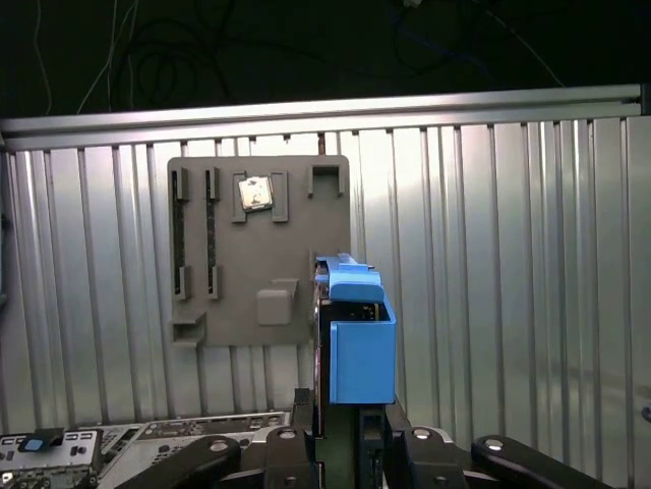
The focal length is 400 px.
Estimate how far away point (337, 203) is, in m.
0.465
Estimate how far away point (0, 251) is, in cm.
45.3
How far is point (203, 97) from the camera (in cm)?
128.4
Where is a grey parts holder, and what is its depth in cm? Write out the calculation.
Position in the image: (242, 260)
Edge pixels: (258, 157), (262, 344)
Apparent size = sqrt((262 - 258)^2 + (344 - 157)^2) = 187 px
Actual size: about 21.6 cm
Distance from the camera = focal length * actual size / apparent size = 400 * 21.6 / 187 = 46.2 cm
